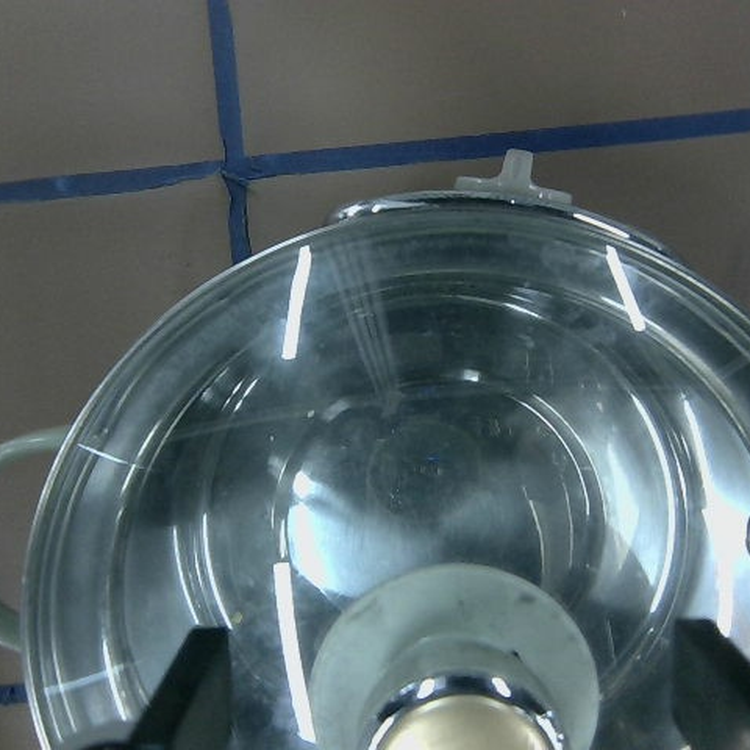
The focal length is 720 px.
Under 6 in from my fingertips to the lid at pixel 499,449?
yes
